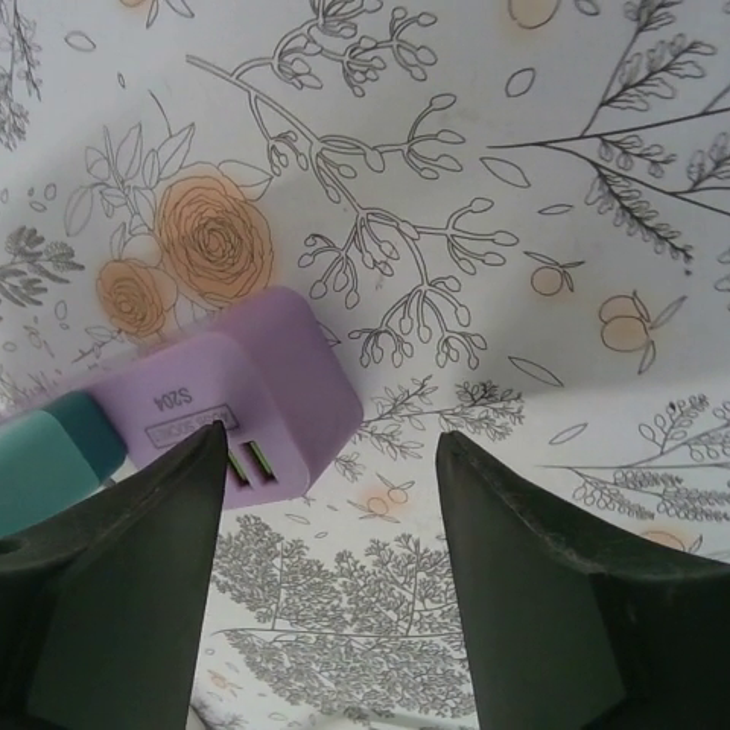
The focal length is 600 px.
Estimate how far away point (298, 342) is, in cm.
15.6
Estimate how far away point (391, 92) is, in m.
0.129
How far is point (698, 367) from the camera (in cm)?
12.8
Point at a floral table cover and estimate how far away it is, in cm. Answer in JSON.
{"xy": [539, 209], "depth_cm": 12.7}
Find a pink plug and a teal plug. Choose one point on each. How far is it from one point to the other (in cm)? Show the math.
Pink plug: at (262, 371), depth ≈ 14.2 cm
Teal plug: at (8, 478), depth ≈ 14.4 cm
Offset across the image ≈ 6.7 cm
Depth offset = 14.4 - 14.2 = 0.2 cm
Distance = √(offset across the image² + depth offset²) = √(6.7² + 0.2²) = 6.7 cm
